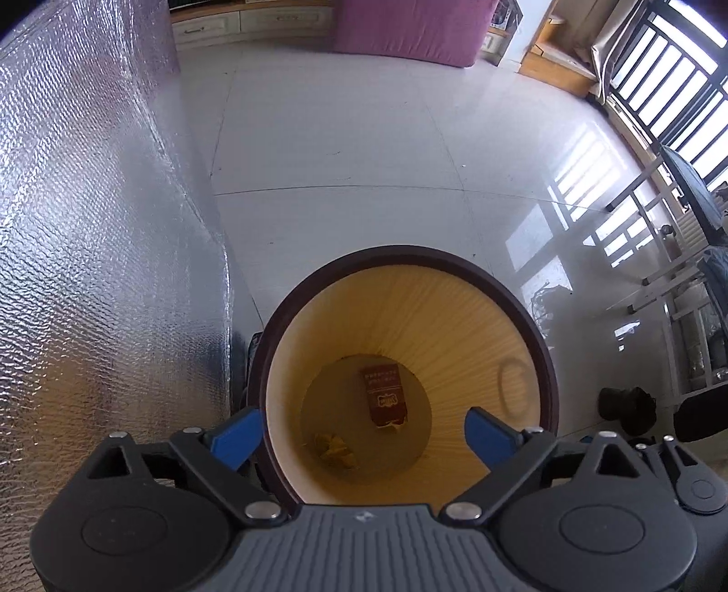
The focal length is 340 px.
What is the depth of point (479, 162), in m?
1.067
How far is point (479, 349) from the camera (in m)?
0.326
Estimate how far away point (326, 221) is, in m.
0.875
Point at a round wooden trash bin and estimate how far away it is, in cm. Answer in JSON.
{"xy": [455, 328], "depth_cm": 33.3}
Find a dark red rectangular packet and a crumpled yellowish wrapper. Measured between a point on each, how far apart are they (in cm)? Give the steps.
Dark red rectangular packet: pixel (384, 395), depth ≈ 46.9 cm
Crumpled yellowish wrapper: pixel (334, 450), depth ≈ 44.6 cm
Difference across the image ≈ 10.0 cm
Depth difference = 46.9 - 44.6 = 2.3 cm
Straight-line distance = √(difference across the image² + depth difference²) = √(10.0² + 2.3²) = 10.3 cm
